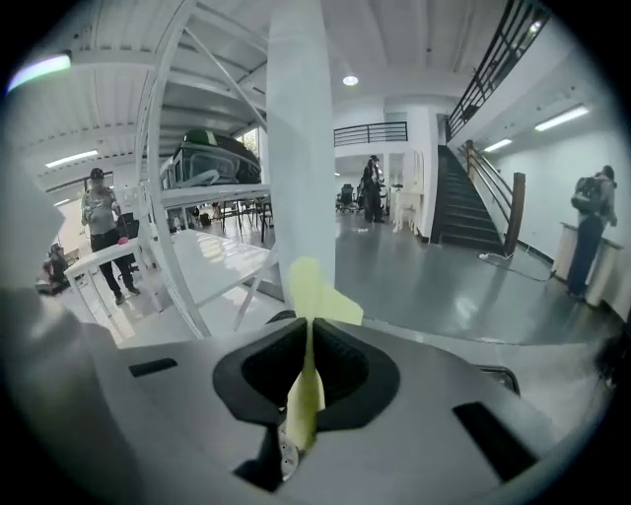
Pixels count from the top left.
> What distance separates the white post located at [300, 148] from the camera, in millimetres?
Estimated at 525 mm.
> Depth reading at the spot at [423, 126], in millimetres?
Looks like 1769 mm.
> Which is at less depth: the spot at [301, 128] or the spot at [427, 284]?
Looks like the spot at [301, 128].
